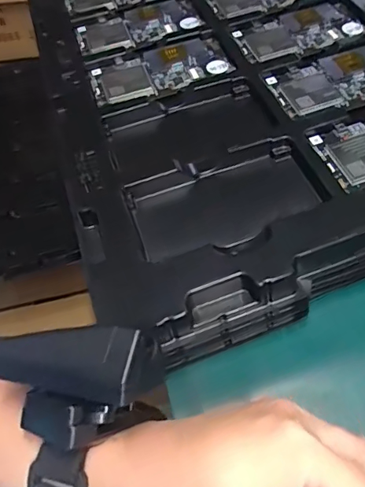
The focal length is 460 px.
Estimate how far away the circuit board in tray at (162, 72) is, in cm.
43.1
